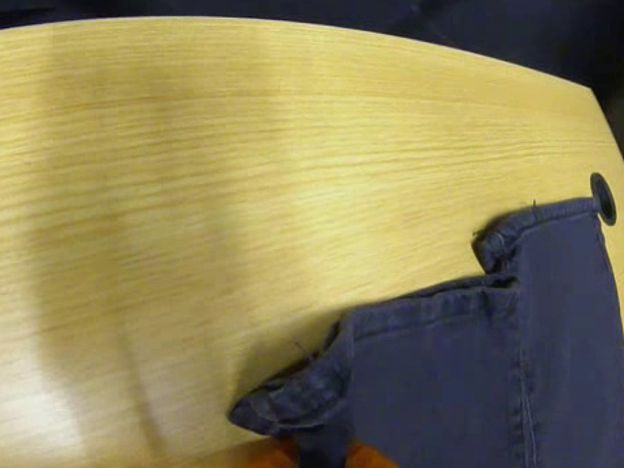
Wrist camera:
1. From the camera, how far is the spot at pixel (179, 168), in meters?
0.160
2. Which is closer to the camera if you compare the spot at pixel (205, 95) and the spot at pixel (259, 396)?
spot at pixel (259, 396)
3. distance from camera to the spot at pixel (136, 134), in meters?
0.155
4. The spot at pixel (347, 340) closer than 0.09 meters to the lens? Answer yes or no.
no
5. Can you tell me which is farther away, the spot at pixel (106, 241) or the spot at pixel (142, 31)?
spot at pixel (142, 31)
